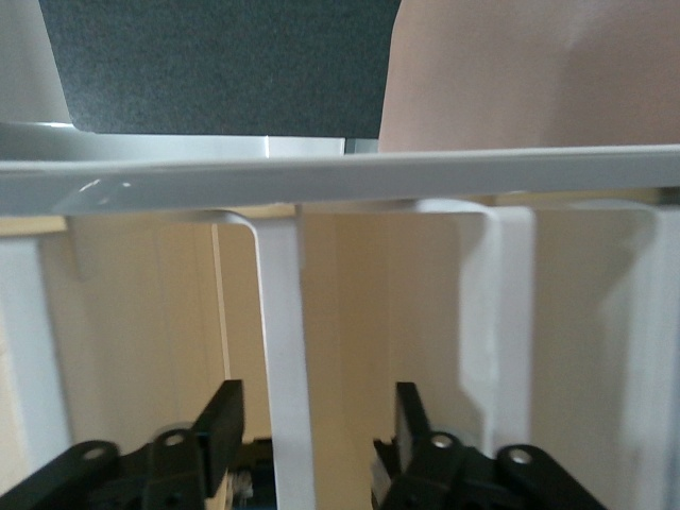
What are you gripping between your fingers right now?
Nothing that I can see
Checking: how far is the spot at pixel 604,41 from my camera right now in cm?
19.9 cm
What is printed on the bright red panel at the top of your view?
The panel at the top isn't bright red but dark grey, and no print is visible on it.
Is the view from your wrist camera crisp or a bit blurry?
A bit blurry
